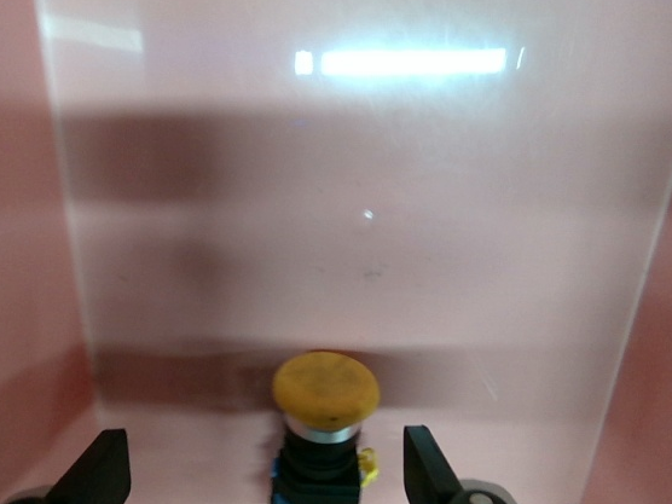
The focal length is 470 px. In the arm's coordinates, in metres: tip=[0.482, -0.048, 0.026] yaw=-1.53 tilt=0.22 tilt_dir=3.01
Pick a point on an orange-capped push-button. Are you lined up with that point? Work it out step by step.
Orange-capped push-button: at (323, 441)
Where the gripper would land: (273, 385)
Offset right in the image ≈ 0.020 m
Offset up in the image ≈ -0.003 m
Image right, in the arm's axes = (cos(yaw), sin(yaw)) = (cos(-1.53), sin(-1.53)) = (0.041, -0.999)
Image up, in the arm's axes = (-sin(yaw), cos(yaw)) = (0.999, 0.041)
Move = offset right * image right + offset up * image up = 0.020 * (0.041, -0.999) + (-0.003) * (0.999, 0.041) = (-0.002, -0.020) m
Goal = tip + move = (0.482, -0.048) + (-0.002, -0.020) = (0.480, -0.068) m
Distance to move = sqrt((-0.002)^2 + (-0.020)^2) = 0.02010 m
Lined up (within 0.02 m)? 0.02010 >= 0.02, so no
